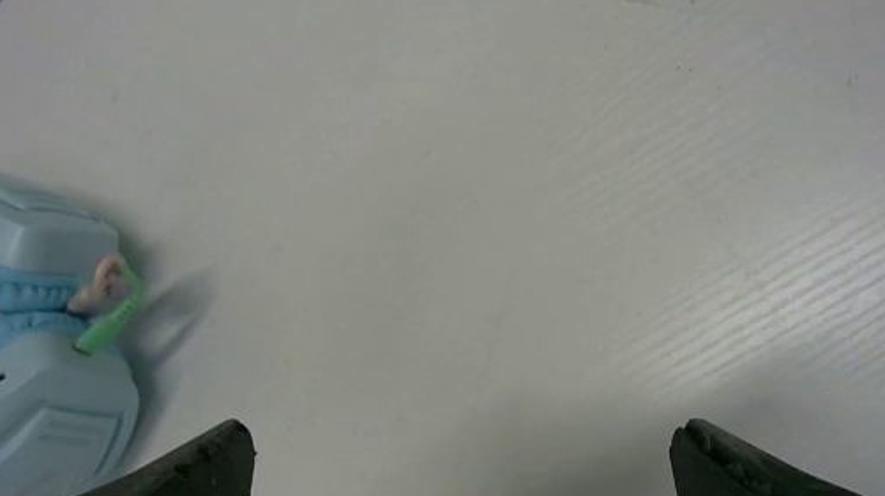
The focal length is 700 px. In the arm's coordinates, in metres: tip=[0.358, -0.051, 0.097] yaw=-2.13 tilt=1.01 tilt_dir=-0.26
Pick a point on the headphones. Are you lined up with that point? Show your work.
Headphones: at (16, 415)
Spot straight below the gripper: (596, 420)
Offset right in the picture ≈ -0.210 m
Offset up in the picture ≈ 0.002 m
Picture right, in the arm's axes = (cos(yaw), sin(yaw)) = (cos(-2.13), sin(-2.13)) = (-0.531, -0.848)
Picture up, in the arm's axes = (-sin(yaw), cos(yaw)) = (0.848, -0.531)
Move = offset right × picture right + offset up × picture up = -0.210 × (-0.531, -0.848) + 0.002 × (0.848, -0.531) = (0.113, 0.177) m
Target = tip + move = (0.358, -0.051) + (0.113, 0.177) = (0.471, 0.126) m
Distance to move = √(0.113² + 0.177²) = 0.210 m
Lined up (within 0.02 m)? 0.210 ≥ 0.02, so no
